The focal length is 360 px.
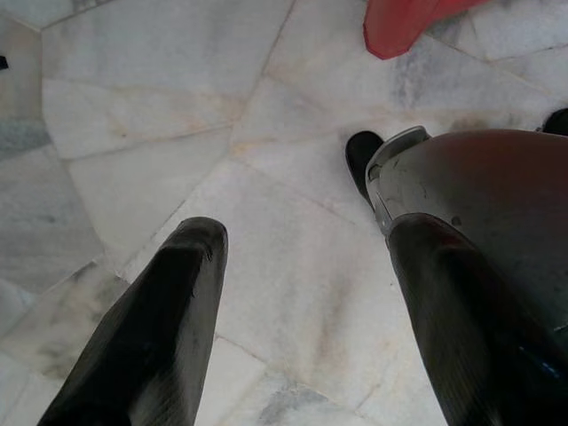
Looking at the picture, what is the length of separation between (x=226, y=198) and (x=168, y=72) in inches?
9.29

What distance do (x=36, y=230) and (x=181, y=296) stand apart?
2.590 feet

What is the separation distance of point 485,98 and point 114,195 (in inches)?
25.79

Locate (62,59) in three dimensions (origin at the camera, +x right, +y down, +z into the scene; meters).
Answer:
(-0.399, -0.276, 0.632)

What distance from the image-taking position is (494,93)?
22.44 inches

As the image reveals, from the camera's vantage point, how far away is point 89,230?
681 millimetres

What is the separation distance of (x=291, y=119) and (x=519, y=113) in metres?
0.36

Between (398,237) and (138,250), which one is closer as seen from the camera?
(398,237)

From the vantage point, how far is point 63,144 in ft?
2.16

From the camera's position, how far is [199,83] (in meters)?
0.61

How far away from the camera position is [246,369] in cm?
68.8

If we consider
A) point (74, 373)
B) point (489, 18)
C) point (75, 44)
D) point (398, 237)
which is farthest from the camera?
point (75, 44)

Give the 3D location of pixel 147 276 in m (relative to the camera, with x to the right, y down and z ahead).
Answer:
(-0.027, 0.012, 0.069)

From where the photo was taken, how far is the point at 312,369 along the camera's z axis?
668mm

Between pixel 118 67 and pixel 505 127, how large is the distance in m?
0.65

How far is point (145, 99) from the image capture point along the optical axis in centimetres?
62.6

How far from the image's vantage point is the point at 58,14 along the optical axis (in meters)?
0.62

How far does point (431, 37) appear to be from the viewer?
56.4cm

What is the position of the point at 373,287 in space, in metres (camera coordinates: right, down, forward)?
(0.146, 0.124, 0.627)

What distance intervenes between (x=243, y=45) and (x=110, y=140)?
29.0cm

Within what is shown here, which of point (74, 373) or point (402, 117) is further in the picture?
point (402, 117)

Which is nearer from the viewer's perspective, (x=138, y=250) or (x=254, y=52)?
(x=254, y=52)

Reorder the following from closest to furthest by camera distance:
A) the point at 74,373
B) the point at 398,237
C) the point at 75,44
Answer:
1. the point at 74,373
2. the point at 398,237
3. the point at 75,44
